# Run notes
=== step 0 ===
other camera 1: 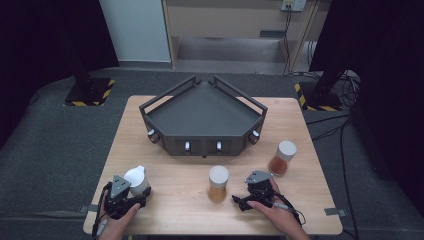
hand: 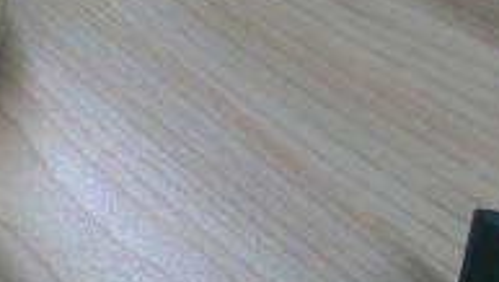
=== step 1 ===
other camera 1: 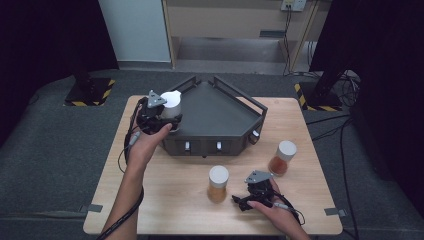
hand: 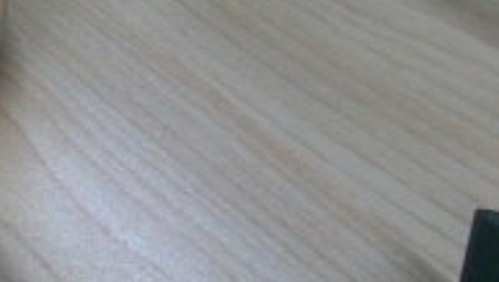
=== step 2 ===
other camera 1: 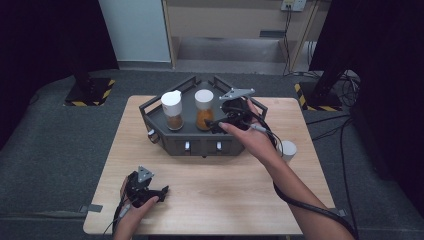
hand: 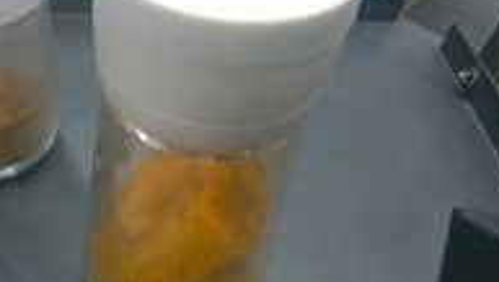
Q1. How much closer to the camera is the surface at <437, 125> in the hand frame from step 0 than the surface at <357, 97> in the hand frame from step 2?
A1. 18.7 centimetres

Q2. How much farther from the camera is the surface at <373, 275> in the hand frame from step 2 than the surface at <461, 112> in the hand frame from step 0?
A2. 11.2 centimetres

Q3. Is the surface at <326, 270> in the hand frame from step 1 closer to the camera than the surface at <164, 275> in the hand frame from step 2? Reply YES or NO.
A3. YES

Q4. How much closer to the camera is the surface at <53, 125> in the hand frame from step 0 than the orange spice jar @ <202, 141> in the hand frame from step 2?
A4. 2.6 centimetres

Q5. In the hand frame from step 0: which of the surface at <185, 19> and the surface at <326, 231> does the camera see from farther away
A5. the surface at <185, 19>

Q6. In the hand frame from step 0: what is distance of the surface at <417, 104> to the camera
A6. about 10.9 centimetres

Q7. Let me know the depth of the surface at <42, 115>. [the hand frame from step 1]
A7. about 9.6 centimetres

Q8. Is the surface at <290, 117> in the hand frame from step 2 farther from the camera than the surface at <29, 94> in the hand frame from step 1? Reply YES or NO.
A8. YES

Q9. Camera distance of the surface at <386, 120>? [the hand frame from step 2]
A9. about 28.6 centimetres

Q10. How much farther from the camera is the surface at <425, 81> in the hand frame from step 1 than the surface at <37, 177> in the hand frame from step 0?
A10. 2.4 centimetres

